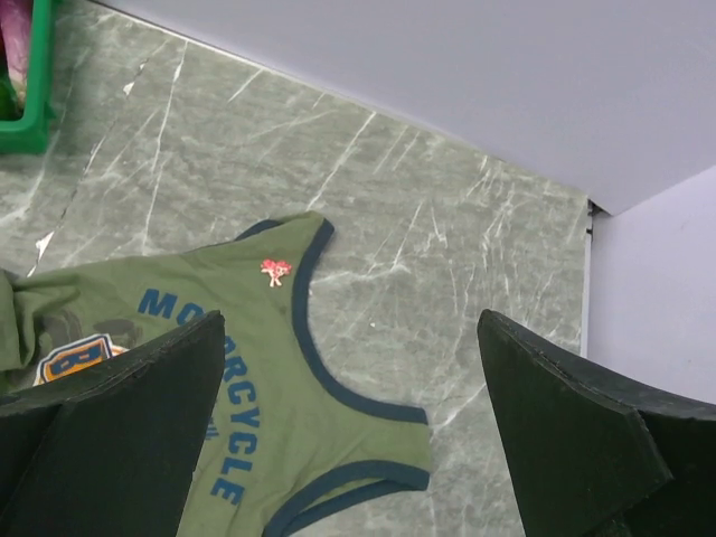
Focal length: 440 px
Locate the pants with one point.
I can't spot any pants.
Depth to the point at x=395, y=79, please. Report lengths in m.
Around 0.517 metres.
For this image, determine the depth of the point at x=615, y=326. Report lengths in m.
It's roughly 0.560 metres from the lens.
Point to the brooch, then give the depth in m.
x=274, y=270, 0.466 metres
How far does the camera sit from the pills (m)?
I can't see the pills here.
